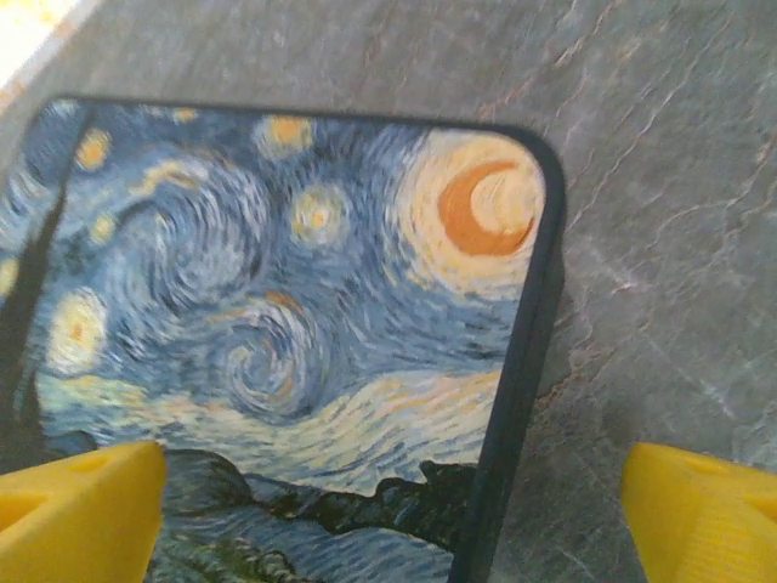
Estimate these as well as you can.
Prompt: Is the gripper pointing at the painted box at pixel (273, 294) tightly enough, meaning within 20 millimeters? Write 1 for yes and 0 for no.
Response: 0

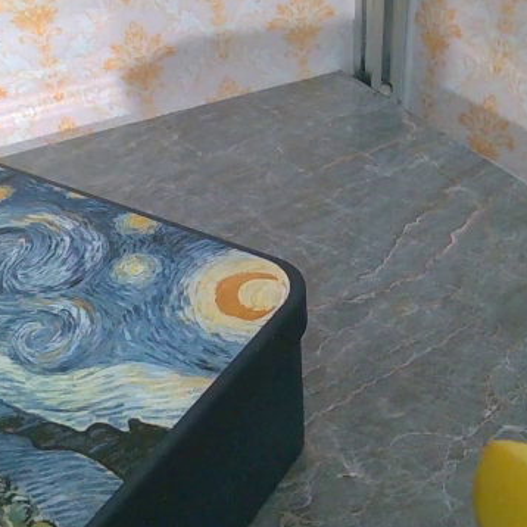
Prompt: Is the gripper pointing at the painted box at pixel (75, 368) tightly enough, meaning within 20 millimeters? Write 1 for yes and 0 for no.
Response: 0

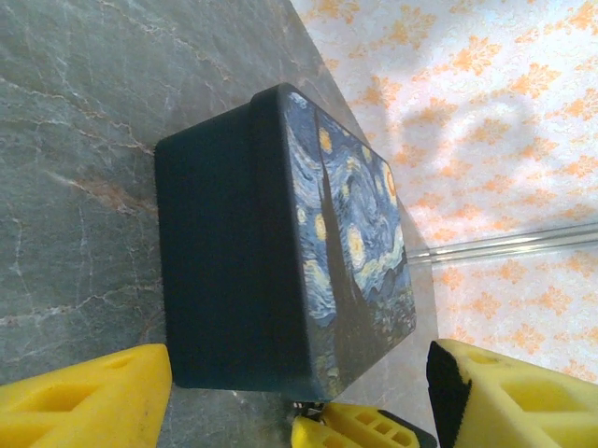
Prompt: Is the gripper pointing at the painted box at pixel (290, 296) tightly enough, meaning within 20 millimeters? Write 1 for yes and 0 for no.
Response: 1

